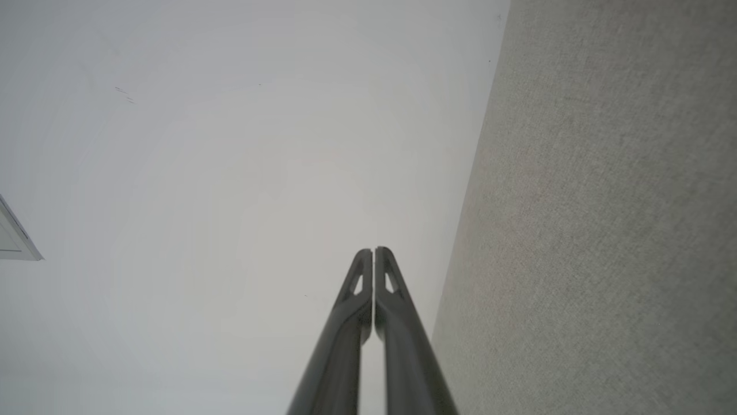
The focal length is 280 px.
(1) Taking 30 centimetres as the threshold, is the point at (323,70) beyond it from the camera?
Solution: yes
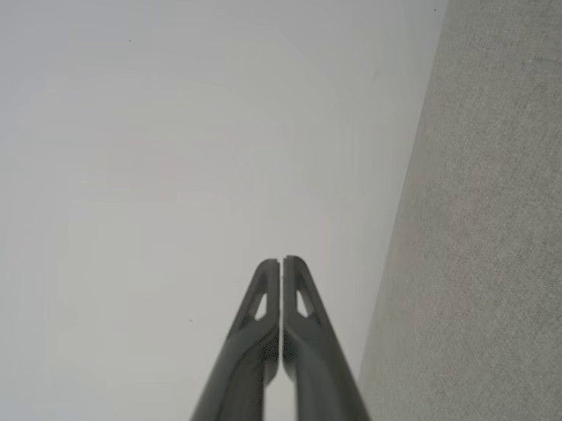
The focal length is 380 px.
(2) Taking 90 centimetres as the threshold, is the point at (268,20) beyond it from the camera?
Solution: no
